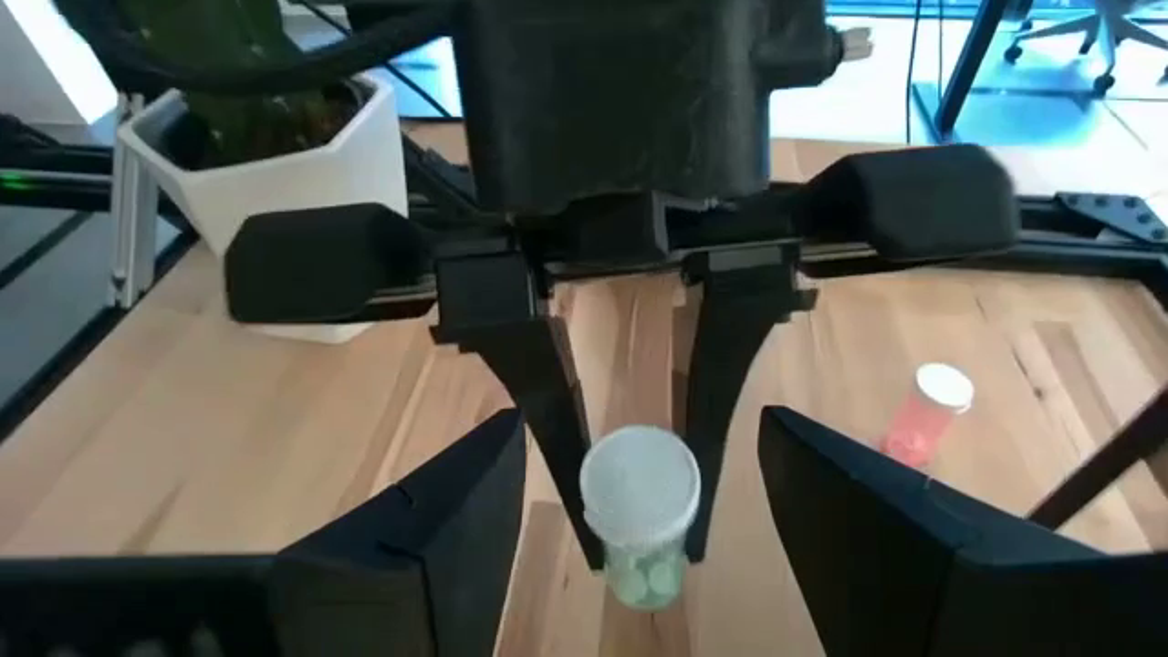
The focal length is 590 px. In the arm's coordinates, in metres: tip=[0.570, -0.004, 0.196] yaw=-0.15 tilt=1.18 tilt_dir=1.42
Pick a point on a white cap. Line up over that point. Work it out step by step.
White cap: pixel (639, 471)
Going straight down, the gripper lands at: (647, 494)
Gap right in the image ≈ -0.002 m
Gap up in the image ≈ 0.005 m
Image right, in the arm's axes = (cos(yaw), sin(yaw)) = (cos(-0.15), sin(-0.15)) = (0.989, -0.149)
Image up, in the arm's axes = (-sin(yaw), cos(yaw)) = (0.149, 0.989)
Move = gap right * image right + gap up * image up = -0.002 * (0.989, -0.149) + 0.005 * (0.149, 0.989) = (-0.001, 0.005) m
Target = tip + move = (0.570, -0.004) + (-0.001, 0.005) = (0.569, 0.001) m
Length of the move = sqrt((-0.001)^2 + 0.005^2) = 0.005 m
Lined up already (within 0.02 m)? 0.005 < 0.02, so yes
